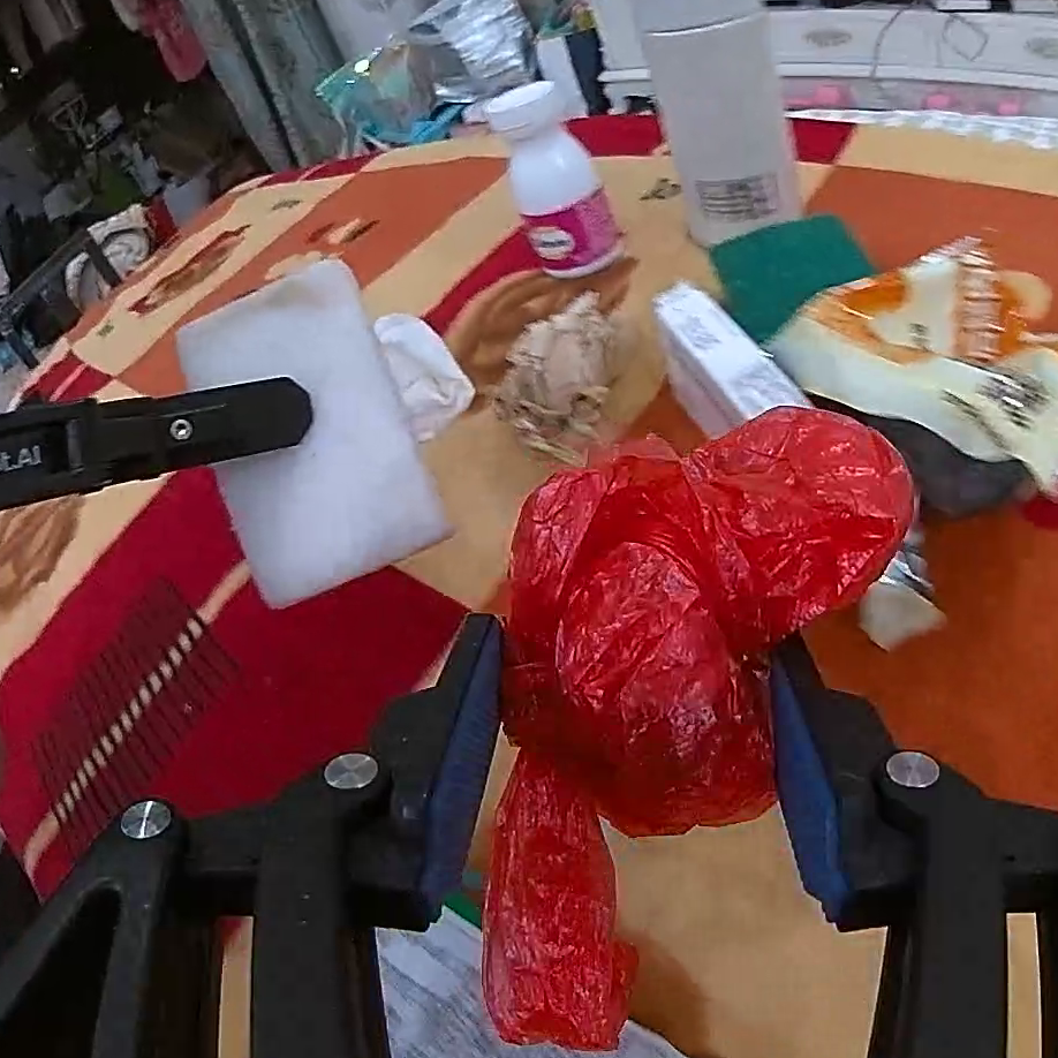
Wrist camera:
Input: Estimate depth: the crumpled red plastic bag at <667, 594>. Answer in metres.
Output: 0.094 metres, roughly.
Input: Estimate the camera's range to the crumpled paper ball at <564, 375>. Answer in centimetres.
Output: The crumpled paper ball at <564, 375> sits about 27.2 centimetres away.
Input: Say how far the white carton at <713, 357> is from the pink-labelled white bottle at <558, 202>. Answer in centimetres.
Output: Just about 17.6 centimetres.
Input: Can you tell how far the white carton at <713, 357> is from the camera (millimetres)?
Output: That's 235 millimetres.
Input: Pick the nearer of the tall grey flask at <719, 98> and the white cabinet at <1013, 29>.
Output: The nearer one is the tall grey flask.
